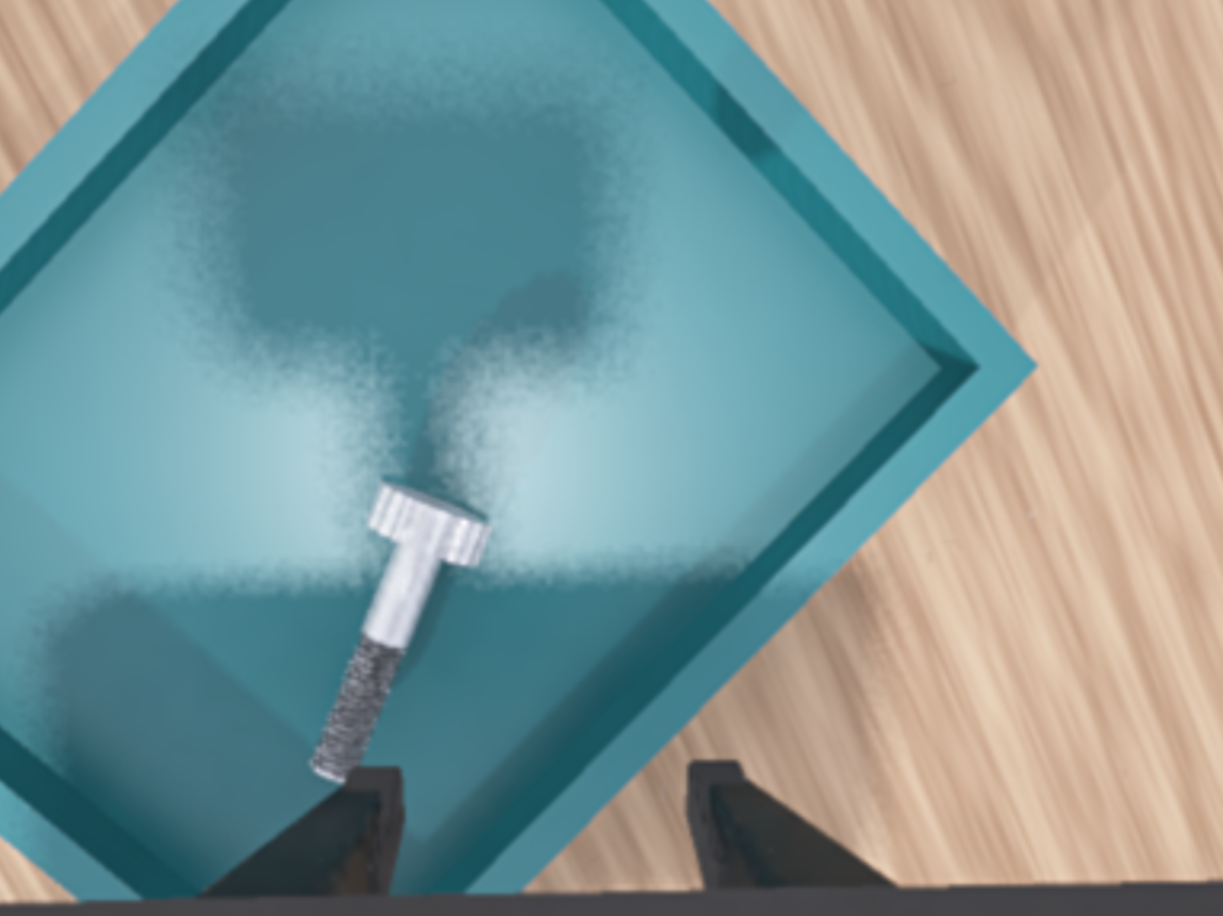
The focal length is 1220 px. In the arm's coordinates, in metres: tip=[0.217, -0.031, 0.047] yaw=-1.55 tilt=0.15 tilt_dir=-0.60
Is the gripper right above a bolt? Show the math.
Bolt: at (394, 611)
Where the gripper would land: (517, 694)
Gap right in the image ≈ -0.020 m
Gap up in the image ≈ 0.017 m
Image right, in the arm's axes = (cos(yaw), sin(yaw)) = (cos(-1.55), sin(-1.55)) = (0.021, -1.000)
Image up, in the arm's axes = (-sin(yaw), cos(yaw)) = (1.000, 0.021)
Move = gap right * image right + gap up * image up = -0.020 * (0.021, -1.000) + 0.017 * (1.000, 0.021) = (0.017, 0.020) m
New position = tip + move = (0.217, -0.031) + (0.017, 0.020) = (0.234, -0.011) m
Length of the move = sqrt(0.017^2 + 0.020^2) = 0.026 m
Lined up (within 0.02 m)? 0.026 >= 0.02, so no
